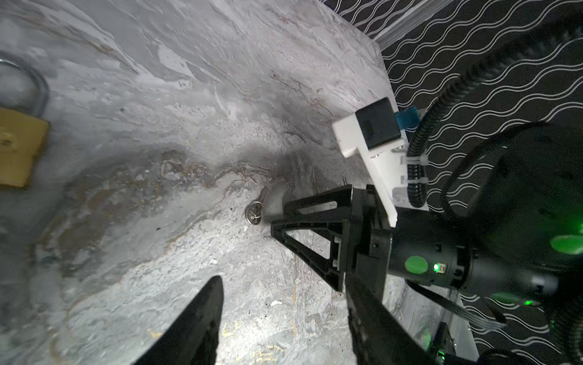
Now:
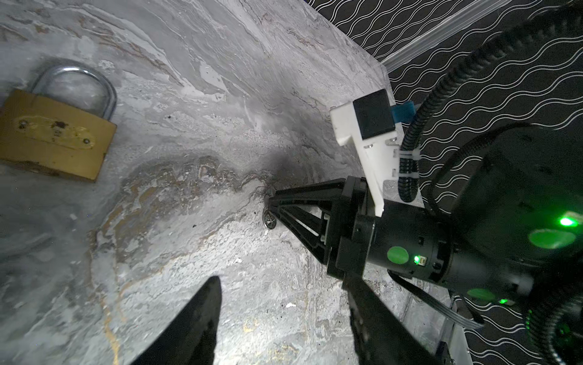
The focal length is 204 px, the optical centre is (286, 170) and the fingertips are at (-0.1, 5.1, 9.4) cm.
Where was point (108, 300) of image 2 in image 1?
[53, 320]
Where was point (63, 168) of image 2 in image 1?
out of view
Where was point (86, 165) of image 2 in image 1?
[10, 171]
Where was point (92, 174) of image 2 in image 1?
[19, 181]
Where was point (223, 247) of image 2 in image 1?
[194, 249]
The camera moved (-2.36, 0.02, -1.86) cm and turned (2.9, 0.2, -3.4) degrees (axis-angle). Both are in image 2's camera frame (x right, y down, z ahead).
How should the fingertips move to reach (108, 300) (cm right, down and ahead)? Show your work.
In image 1: (53, 320)
Lens distortion: small
With the camera's turn undone = (53, 320) rotated by (-2.9, -0.2, 3.4) degrees = (33, 322)
Disparity in x = 33 - 108 = -75 px
Pixels from centre = 33 - 286 = -253 px
Depth = (focal length * move right - pixels from centre * move ahead) / disparity = (204 * (-2.36) - (-253) * (-1.86)) / (-75) = (-481.44 - 470.58) / (-75) = -952.02 / (-75) = 12.7 cm
Right of the camera ~ -11.1 cm
Down from the camera ~ 7.6 cm
From the fingertips = (right, down, depth) - fingertips = (-11.1, 7.6, 12.7) - (-0.1, 5.1, 9.4) = (-11.0, 2.5, 3.3) cm
Between the fingers? no
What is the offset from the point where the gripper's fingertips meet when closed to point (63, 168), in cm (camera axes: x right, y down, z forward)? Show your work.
In image 1: out of view, so can't triangulate
Depth ~ 12.0 cm
Right of the camera = (x - centre x) * depth / focal length = (63 - 286) * 12.0 / 204 = -13.1 cm
Down from the camera = (y - centre y) * depth / focal length = (168 - 170) * 12.0 / 204 = -0.1 cm
From the fingertips = (right, down, depth) - fingertips = (-13.1, -0.1, 12.0) - (-0.1, 5.1, 9.4) = (-13.0, -5.2, 2.6) cm
Between the fingers? no
